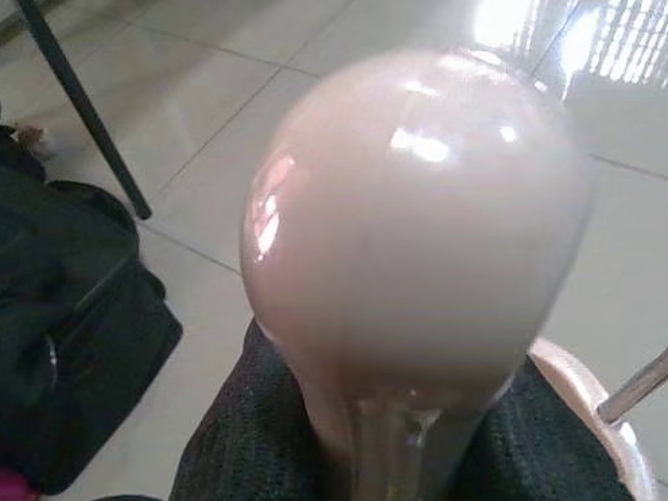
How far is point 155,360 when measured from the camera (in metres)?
0.820

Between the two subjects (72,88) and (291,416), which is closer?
(291,416)

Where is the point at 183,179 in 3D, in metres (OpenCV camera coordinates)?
(-0.291, -0.135, 1.071)

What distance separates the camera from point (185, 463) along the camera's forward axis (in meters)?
0.062

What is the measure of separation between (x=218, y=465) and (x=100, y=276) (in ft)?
2.305

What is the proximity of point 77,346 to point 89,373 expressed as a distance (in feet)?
0.173

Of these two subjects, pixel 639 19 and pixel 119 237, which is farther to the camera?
pixel 639 19

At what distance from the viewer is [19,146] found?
1094 mm

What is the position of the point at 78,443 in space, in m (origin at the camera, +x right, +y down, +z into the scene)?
(-0.346, 0.263, 0.726)

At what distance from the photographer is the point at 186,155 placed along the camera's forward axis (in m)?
1.113

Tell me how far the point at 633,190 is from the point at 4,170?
3.341 feet

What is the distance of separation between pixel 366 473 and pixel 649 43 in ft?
4.424

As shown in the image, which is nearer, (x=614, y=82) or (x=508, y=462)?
(x=508, y=462)

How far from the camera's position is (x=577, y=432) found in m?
0.064

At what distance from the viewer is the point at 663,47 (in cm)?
114.6

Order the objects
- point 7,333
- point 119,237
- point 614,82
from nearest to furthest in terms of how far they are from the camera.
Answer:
point 7,333 → point 119,237 → point 614,82

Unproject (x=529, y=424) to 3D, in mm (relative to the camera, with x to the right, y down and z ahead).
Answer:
(22, 20, 63)

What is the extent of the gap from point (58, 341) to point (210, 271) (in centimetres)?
32.2

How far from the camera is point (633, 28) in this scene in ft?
3.931

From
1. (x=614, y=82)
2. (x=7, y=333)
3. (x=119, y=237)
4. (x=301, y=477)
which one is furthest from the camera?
(x=614, y=82)

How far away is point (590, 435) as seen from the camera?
0.217 feet

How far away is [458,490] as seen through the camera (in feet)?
0.228
